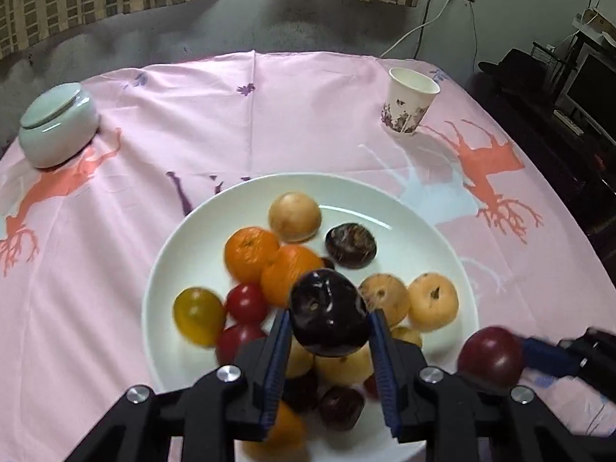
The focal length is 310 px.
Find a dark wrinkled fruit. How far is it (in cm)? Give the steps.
Position in the image: (349, 242)
Opposite edges: (333, 227), (369, 262)
Size in the image = sqrt((369 - 333)^2 + (262 - 227)^2) = 50 px
Actual size: about 4.2 cm
Depth = focal length * actual size / size in the image = 310 * 4.2 / 50 = 26.0 cm
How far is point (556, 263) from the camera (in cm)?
29.4
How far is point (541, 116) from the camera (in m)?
0.813
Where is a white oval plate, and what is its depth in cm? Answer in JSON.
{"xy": [413, 247], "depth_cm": 27.3}
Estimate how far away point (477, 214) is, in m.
0.327
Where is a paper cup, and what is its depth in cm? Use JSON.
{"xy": [410, 94], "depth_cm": 34.6}
